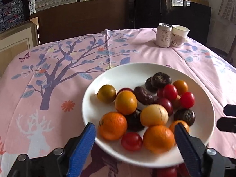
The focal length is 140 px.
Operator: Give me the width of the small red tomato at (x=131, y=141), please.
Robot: 3 centimetres.
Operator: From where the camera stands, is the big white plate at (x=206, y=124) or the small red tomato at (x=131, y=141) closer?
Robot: The small red tomato.
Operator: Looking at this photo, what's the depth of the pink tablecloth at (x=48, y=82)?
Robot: 32 centimetres.
